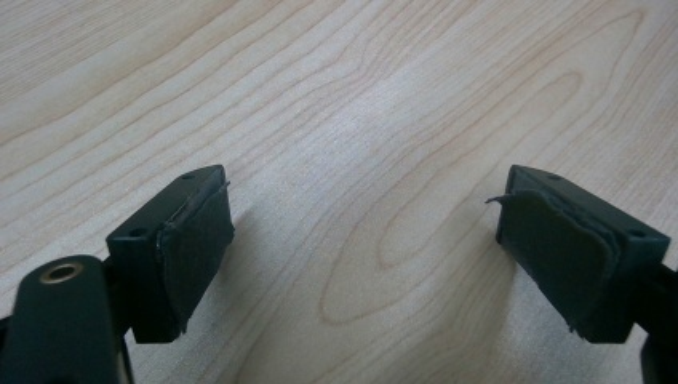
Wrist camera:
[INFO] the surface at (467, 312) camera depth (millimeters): 91
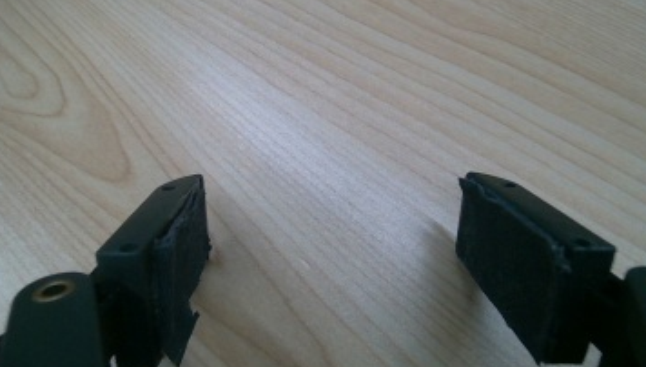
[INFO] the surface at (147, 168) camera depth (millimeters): 114
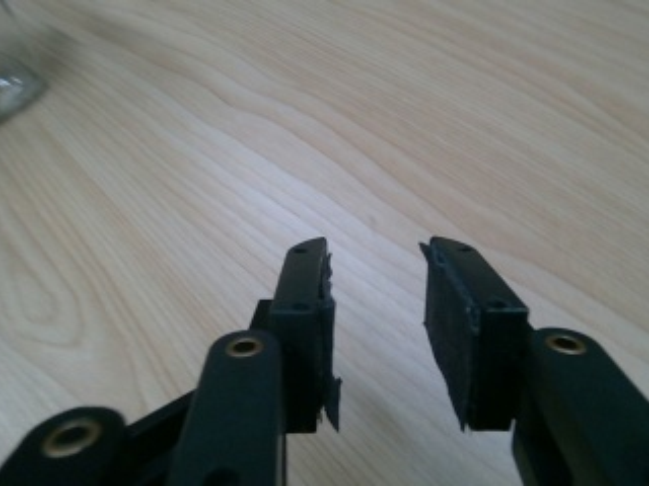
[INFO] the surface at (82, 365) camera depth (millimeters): 138
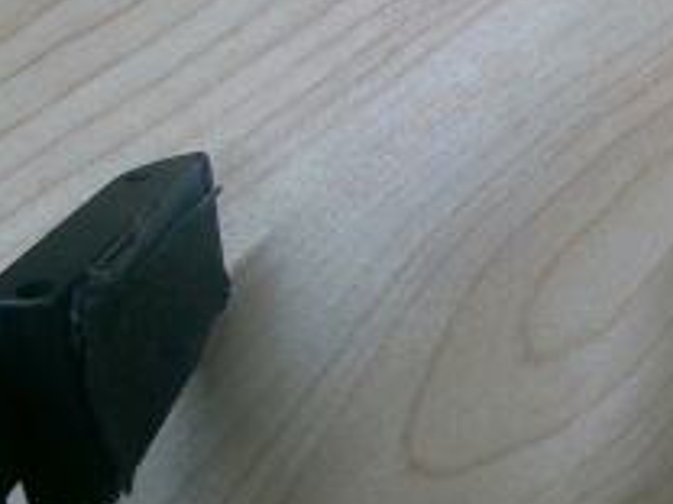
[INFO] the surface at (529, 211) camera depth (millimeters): 102
